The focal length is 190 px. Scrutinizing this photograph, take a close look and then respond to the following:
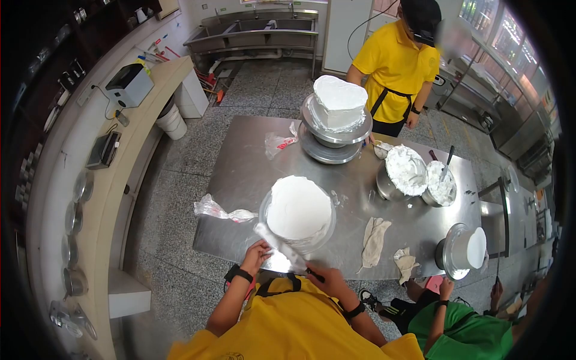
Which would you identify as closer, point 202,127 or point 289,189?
point 289,189

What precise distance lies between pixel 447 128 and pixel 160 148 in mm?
3827

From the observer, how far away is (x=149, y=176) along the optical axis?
5.460 ft

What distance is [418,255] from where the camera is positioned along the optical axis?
67.4 cm

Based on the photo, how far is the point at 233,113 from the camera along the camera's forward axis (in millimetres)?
2013

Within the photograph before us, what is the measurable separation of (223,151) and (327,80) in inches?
24.77

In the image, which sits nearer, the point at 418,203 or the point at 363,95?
the point at 363,95

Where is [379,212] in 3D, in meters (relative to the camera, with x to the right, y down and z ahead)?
(0.461, 0.158, 0.800)

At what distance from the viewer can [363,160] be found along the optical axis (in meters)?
0.894

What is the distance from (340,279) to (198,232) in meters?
0.661

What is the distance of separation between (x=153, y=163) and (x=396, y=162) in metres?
2.238

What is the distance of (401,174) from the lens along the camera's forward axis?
0.764 m

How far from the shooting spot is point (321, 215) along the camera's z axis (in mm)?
588

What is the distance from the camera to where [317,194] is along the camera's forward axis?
1.967 ft

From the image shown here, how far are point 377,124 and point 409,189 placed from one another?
62.1cm

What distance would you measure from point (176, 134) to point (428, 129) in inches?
123.65

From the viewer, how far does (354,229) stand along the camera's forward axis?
76.1 centimetres

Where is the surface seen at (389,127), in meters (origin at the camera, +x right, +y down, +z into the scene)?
(0.719, -0.360, 1.080)

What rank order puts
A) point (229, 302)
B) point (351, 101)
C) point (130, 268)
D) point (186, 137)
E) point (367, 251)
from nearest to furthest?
point (229, 302) < point (351, 101) < point (367, 251) < point (130, 268) < point (186, 137)

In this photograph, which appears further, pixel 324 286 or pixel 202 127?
pixel 202 127

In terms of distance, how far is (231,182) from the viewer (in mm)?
868

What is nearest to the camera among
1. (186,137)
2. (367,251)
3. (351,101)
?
(351,101)

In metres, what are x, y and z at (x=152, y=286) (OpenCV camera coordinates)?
(-1.288, 1.039, 1.216)
